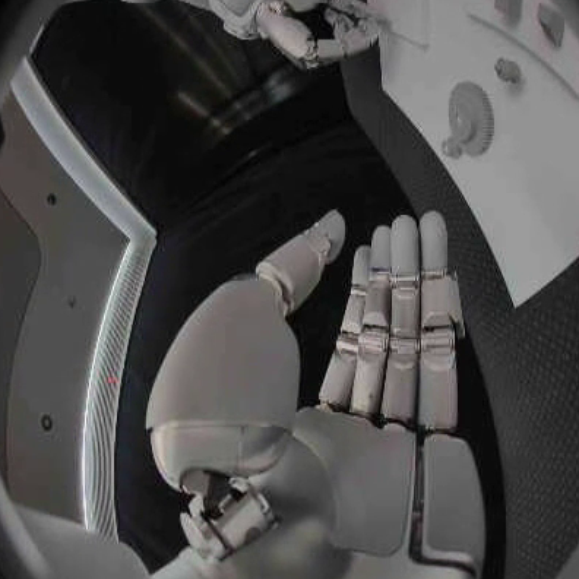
> I'm trying to figure out if point (468, 313) or point (146, 304) is closer to the camera. Which?
point (468, 313)
> is point (284, 108) closer than 80 in to the camera
Write 1 for yes and 0 for no.
1
> In this picture, how far from the camera is point (484, 351), in inches?
7.4
> Quick check: how far is point (146, 304) from point (468, 313), in inches?
74.3
> Looking at this photo, what's the depth of point (165, 214), in inches?
60.4
